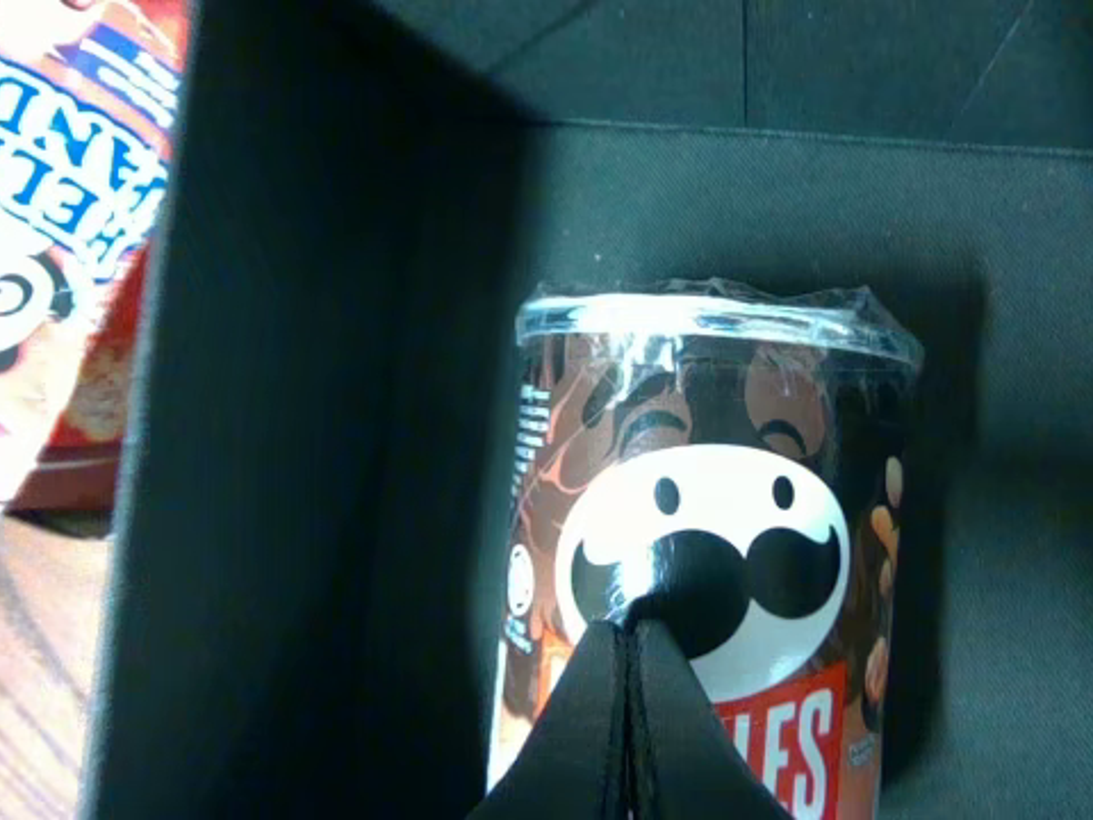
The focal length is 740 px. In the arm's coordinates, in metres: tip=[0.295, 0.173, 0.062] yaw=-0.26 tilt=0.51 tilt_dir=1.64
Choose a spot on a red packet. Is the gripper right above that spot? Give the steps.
Red packet: at (28, 201)
Where the gripper would land: (675, 578)
Error right in the picture ≈ -0.125 m
Error up in the picture ≈ 0.078 m
Picture right, in the arm's axes = (cos(yaw), sin(yaw)) = (cos(-0.26), sin(-0.26)) = (0.966, -0.257)
Picture up, in the arm's axes = (-sin(yaw), cos(yaw)) = (0.257, 0.966)
Move = error right × picture right + error up × picture up = -0.125 × (0.966, -0.257) + 0.078 × (0.257, 0.966) = (-0.101, 0.107) m
Goal = tip + move = (0.295, 0.173) + (-0.101, 0.107) = (0.194, 0.280) m
Distance to move = √((-0.101)² + 0.107²) = 0.147 m
Lined up (within 0.02 m)? 0.147 ≥ 0.02, so no
